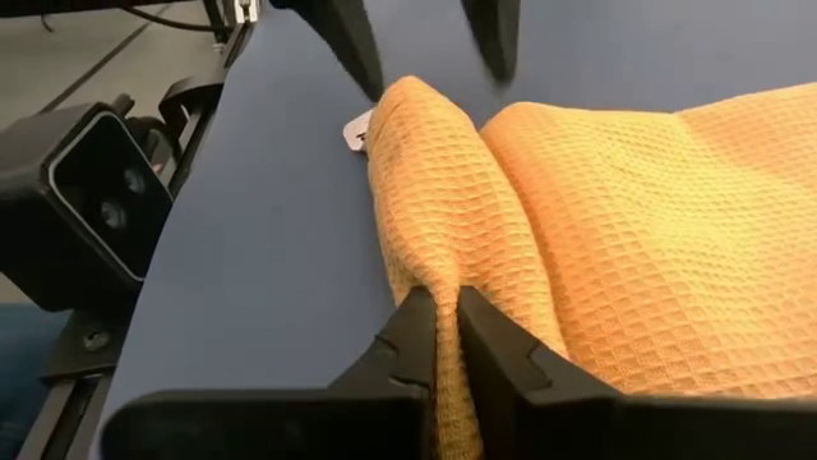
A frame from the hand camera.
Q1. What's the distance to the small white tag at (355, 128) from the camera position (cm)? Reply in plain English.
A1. Roughly 19.7 centimeters.

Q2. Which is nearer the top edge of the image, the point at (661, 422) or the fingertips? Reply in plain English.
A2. The fingertips are closer to the top edge than the point at (661, 422).

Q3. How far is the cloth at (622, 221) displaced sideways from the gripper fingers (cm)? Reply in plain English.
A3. Roughly 5.4 centimeters right for the cloth at (622, 221).

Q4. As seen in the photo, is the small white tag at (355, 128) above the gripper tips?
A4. Yes.

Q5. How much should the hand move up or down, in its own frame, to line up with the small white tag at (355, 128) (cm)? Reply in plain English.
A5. Go 3.2 centimeters up.

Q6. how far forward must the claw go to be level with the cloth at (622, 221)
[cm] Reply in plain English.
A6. 2.2 centimeters from the fingertips.

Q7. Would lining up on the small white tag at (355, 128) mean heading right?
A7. No

